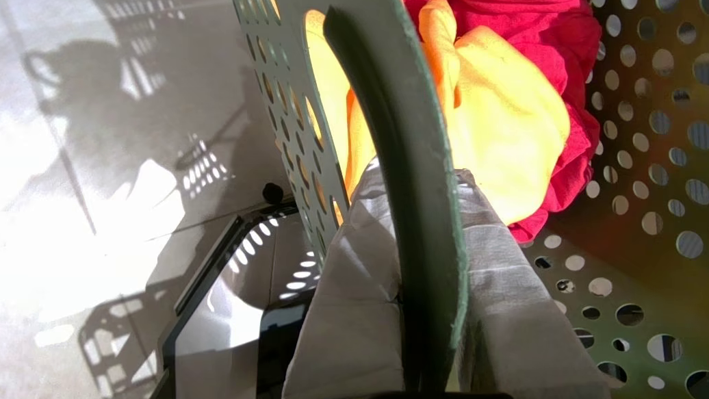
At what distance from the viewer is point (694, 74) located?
0.188m

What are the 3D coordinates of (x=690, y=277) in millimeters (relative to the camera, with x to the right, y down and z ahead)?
(170, 40, 213)

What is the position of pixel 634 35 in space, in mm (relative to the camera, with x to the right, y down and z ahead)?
(140, -82, 211)

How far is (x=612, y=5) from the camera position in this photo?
0.220 meters

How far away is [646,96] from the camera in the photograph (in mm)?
212

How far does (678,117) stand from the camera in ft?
0.653

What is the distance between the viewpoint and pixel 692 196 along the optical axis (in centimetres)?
20.2

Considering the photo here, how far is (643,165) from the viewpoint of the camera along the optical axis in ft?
0.737

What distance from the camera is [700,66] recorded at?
186mm

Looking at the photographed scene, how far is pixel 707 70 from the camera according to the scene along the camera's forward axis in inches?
7.24

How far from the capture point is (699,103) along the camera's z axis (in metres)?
0.189

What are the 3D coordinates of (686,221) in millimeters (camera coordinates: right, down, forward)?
(164, 11, 208)
